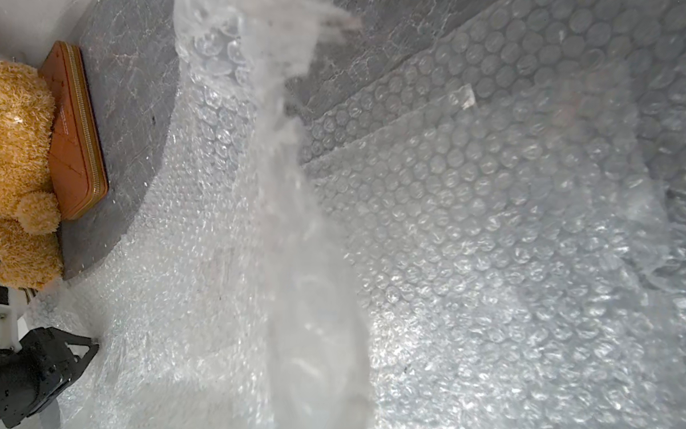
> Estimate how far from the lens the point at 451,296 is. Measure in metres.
approx. 0.234 metres
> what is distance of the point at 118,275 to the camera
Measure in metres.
approx. 0.432 metres
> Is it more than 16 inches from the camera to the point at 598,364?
no
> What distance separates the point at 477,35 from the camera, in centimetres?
approx. 23.2 centimetres
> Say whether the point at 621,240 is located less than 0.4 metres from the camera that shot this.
yes
